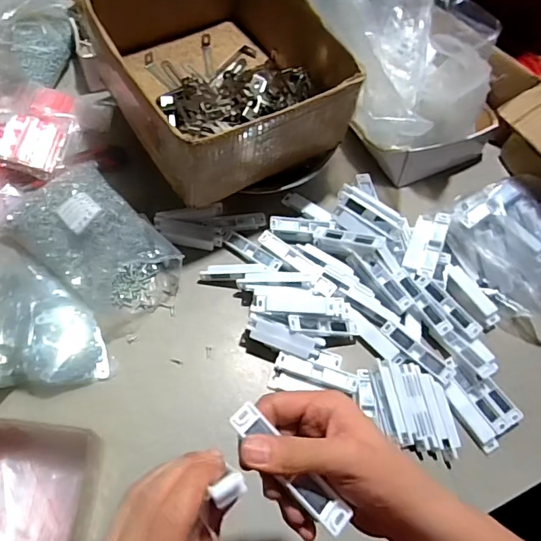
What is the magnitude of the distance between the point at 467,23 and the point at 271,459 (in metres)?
0.67

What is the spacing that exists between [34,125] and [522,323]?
0.71 meters

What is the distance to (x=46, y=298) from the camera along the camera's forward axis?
549 mm

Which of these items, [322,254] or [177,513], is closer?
[177,513]

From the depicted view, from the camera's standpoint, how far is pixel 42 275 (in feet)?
1.87

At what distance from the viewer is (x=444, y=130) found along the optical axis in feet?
2.32

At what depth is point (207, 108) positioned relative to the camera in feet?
2.02

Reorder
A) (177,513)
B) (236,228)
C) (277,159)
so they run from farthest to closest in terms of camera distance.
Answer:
(236,228), (277,159), (177,513)

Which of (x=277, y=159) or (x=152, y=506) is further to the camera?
(x=277, y=159)

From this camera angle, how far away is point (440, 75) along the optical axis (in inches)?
27.06

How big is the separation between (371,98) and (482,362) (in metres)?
0.34

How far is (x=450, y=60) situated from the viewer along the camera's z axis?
2.221 ft

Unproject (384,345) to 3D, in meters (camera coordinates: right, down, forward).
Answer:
(0.134, 0.089, 0.598)

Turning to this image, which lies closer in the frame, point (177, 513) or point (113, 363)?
point (177, 513)

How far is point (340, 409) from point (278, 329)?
0.24 m

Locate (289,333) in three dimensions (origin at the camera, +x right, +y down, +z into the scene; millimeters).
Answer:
(20, 72, 568)

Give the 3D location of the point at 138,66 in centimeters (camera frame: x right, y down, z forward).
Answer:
(-19.5, -30.0, 68.0)

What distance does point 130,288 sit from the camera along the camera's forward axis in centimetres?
60.2

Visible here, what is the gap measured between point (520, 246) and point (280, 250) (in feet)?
0.97

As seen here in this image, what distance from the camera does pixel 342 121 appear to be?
2.072 ft

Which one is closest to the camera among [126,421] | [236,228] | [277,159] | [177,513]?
[177,513]

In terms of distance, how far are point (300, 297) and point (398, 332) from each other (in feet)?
0.41

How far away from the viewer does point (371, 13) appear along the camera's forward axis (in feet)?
2.24
